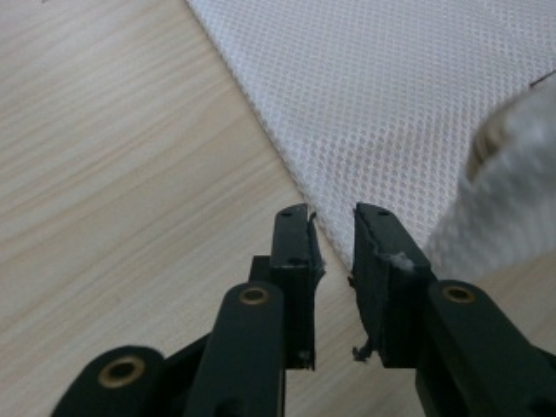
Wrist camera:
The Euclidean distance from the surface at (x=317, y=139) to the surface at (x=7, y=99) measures 15.8 cm.
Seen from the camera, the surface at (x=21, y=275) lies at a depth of 15.9 cm.
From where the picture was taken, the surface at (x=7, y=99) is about 19.8 cm away.
